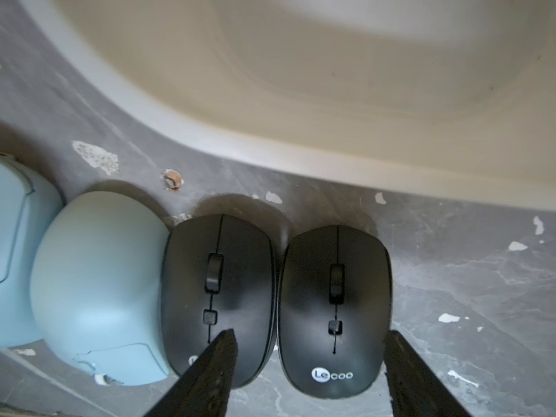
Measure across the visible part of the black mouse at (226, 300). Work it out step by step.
Physical size ~ 5.4 cm
Edge pixels: (161, 298), (275, 302)
Apparent size = sqrt((275 - 161)**2 + (302 - 298)**2) = 114 px
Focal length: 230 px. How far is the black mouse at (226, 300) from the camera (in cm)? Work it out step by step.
Distance from the camera = focal length * physical size / apparent size = 230 * 5.4 / 114 = 10.9 cm
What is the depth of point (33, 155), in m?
0.115
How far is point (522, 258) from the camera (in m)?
0.131
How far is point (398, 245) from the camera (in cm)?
13.0
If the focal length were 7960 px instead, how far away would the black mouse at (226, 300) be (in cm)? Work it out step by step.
Distance from the camera = focal length * physical size / apparent size = 7960 * 5.4 / 114 = 377.1 cm
